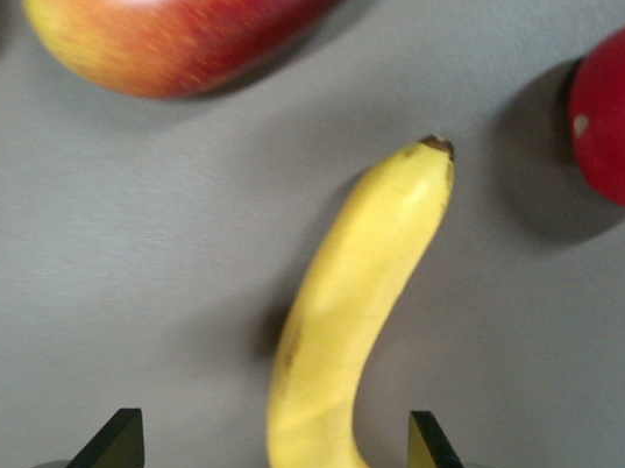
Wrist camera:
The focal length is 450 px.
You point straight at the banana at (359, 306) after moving one inch to the right and two inches up.
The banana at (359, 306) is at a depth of seven inches.
